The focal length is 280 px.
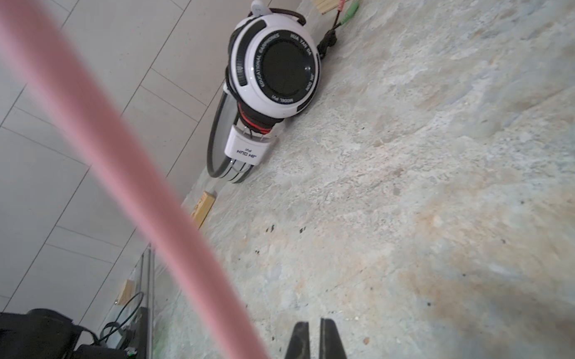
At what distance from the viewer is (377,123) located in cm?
21.3

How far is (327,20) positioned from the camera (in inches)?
15.91

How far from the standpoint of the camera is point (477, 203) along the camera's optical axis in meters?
0.127

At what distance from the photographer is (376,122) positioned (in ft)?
0.703

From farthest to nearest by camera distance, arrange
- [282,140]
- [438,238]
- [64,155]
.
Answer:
[64,155], [282,140], [438,238]

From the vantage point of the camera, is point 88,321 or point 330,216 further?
point 88,321

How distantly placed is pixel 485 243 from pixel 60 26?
66.7 centimetres

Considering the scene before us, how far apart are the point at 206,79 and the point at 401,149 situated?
52.2cm

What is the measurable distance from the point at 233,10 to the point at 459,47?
0.531 meters

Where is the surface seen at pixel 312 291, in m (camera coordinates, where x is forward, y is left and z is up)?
(0.191, -0.018, -0.071)

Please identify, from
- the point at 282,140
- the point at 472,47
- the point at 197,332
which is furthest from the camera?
the point at 282,140

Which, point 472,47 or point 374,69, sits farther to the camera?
point 374,69

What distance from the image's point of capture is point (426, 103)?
0.181m

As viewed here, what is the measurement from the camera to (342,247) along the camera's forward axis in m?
0.187

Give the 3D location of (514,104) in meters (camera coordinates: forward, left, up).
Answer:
(0.132, -0.117, 0.036)

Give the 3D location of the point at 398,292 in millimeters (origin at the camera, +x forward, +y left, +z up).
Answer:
(141, -58, -55)

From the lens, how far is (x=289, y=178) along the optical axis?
286 millimetres

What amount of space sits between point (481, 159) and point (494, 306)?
66 mm

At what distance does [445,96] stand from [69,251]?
701 millimetres

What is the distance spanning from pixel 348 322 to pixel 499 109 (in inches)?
5.39

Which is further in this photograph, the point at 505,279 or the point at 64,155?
the point at 64,155

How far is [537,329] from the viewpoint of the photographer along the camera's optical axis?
0.092 m

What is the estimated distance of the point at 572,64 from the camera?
11.8cm
